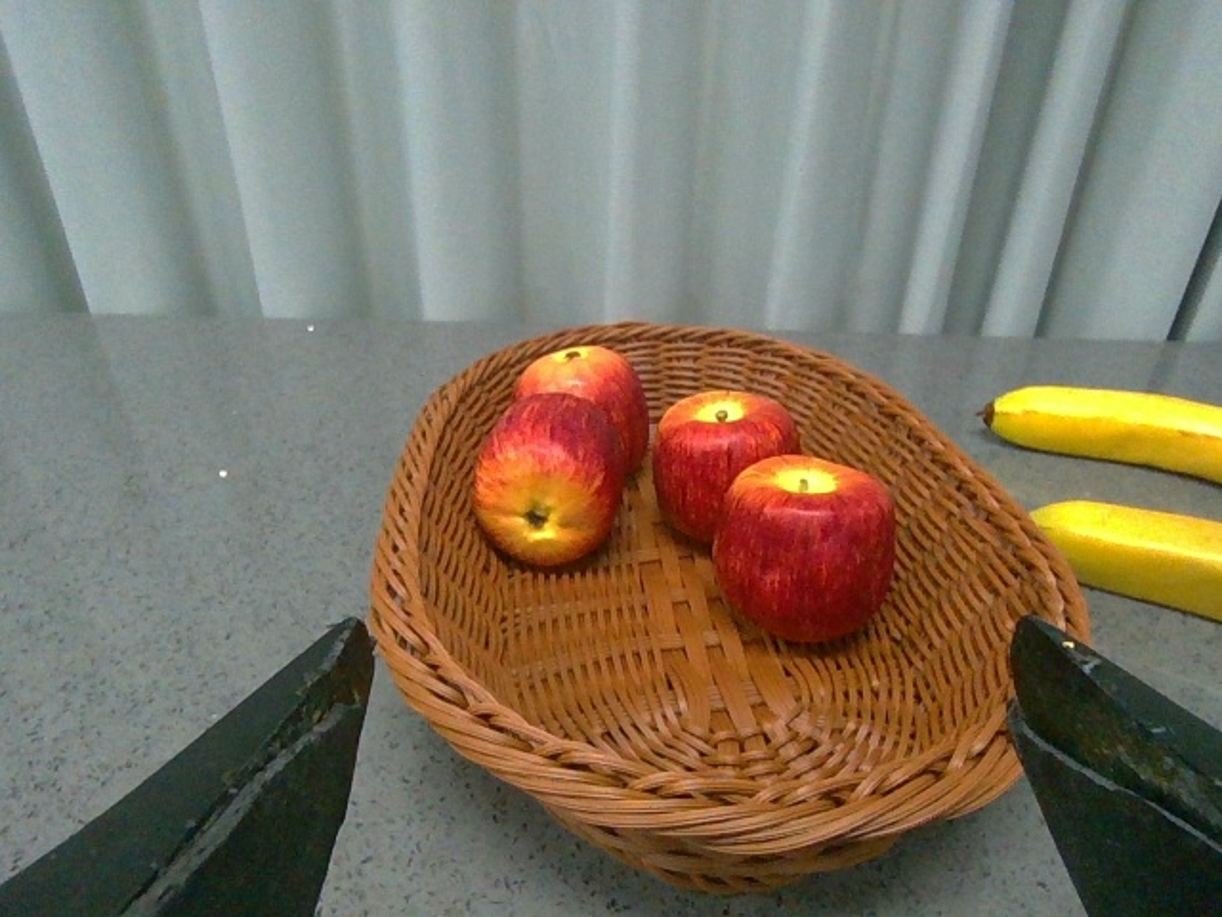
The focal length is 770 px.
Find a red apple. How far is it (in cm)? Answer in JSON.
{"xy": [548, 467], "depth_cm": 31.1}
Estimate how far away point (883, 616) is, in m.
0.31
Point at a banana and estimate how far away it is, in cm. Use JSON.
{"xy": [1135, 428], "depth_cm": 45.1}
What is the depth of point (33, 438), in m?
0.47
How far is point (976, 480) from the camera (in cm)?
31.3
